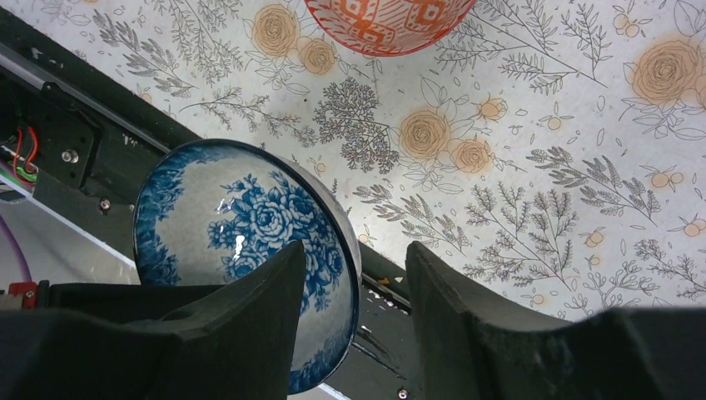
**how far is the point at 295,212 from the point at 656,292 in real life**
302 mm

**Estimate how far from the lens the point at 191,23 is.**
301 mm

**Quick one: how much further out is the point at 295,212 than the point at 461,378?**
112 mm

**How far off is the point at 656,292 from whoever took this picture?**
289 mm

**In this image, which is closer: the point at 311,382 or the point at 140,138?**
the point at 311,382

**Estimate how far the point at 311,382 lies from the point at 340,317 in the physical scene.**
29 mm

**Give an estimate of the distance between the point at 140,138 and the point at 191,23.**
119 mm

